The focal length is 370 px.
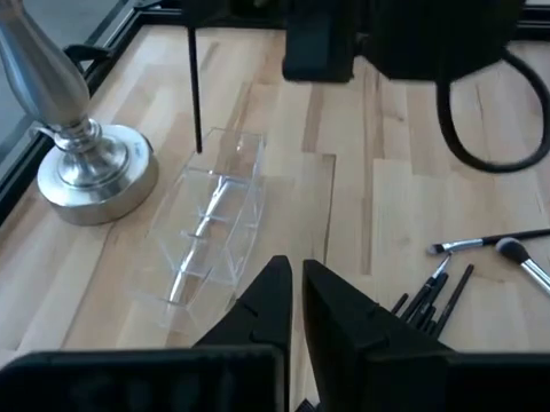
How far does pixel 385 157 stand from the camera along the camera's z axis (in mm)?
445

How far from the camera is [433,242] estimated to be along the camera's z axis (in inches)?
14.72

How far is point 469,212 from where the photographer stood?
393mm

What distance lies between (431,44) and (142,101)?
1.463 feet

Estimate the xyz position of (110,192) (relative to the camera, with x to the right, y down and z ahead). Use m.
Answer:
(-0.174, -0.014, 0.386)

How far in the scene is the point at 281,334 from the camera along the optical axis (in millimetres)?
64

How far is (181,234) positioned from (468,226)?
0.974 ft

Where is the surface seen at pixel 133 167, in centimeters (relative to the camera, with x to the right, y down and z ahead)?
(-15.6, -4.2, 40.6)

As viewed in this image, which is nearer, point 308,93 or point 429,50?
point 429,50

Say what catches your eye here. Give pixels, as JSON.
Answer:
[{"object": "clear plastic holder", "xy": [205, 218]}]

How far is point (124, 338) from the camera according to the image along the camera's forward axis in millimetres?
326

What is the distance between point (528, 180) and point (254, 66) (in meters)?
0.392

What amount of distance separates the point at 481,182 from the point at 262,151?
25.1 cm

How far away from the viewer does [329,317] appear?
0.250 ft

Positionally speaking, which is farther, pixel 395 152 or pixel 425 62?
pixel 395 152

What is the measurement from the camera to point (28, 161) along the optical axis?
17.25 inches

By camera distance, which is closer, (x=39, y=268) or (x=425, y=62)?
(x=425, y=62)

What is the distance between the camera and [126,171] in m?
0.402
